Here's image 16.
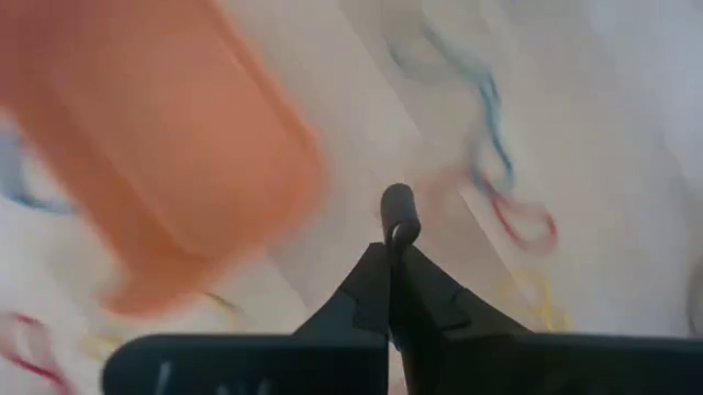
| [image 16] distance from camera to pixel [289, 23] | 25.0 centimeters |
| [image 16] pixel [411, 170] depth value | 25.9 centimeters |
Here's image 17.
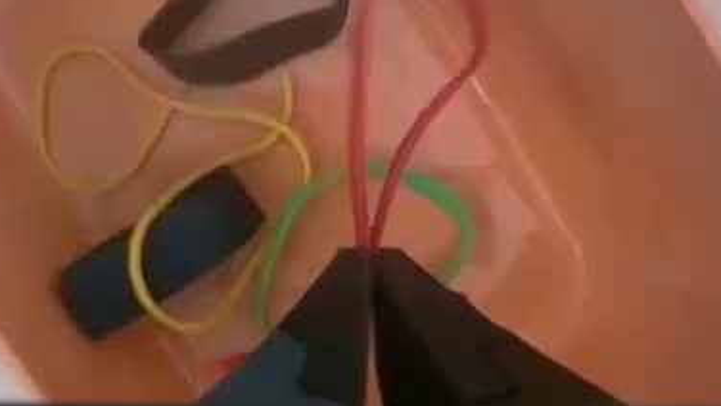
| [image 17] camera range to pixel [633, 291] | 16.5 centimeters |
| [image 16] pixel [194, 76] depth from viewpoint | 25.1 centimeters |
